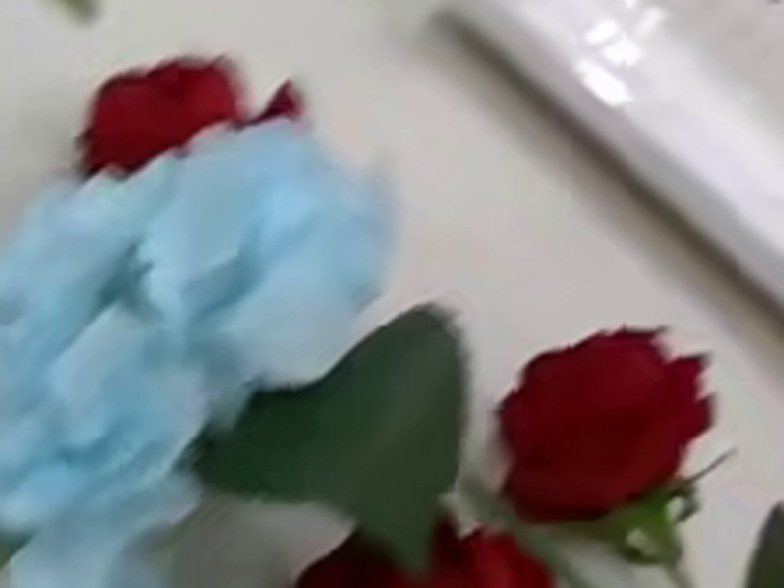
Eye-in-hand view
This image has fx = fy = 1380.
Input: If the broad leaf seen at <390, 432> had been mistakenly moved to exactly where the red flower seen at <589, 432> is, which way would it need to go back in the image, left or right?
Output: left
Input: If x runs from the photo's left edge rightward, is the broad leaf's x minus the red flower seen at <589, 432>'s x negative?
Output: yes
